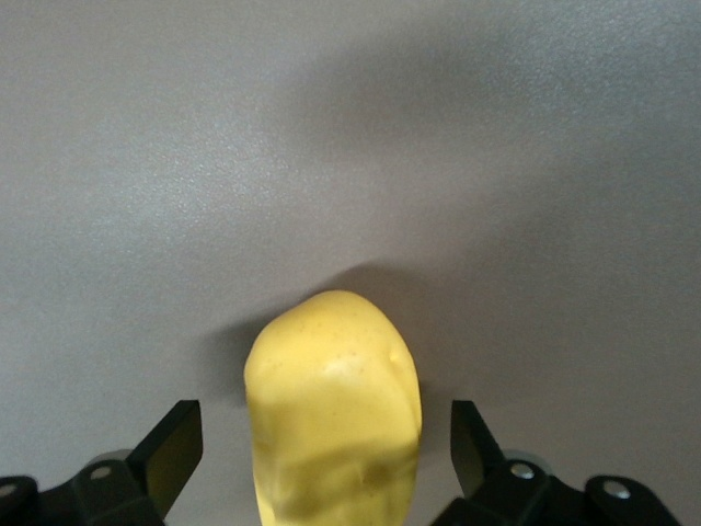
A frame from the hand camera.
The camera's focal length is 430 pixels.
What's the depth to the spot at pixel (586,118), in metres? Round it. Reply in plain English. Roughly 0.13 m.
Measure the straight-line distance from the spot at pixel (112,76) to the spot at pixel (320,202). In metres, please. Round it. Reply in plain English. Around 0.08 m.
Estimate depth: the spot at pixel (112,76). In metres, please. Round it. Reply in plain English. Approximately 0.14 m.
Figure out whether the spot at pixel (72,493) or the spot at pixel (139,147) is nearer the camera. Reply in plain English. The spot at pixel (72,493), I think.
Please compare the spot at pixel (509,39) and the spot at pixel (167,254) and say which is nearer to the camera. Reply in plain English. It looks like the spot at pixel (509,39) is nearer.
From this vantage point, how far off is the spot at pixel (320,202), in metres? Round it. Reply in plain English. Somewhere near 0.14 m.
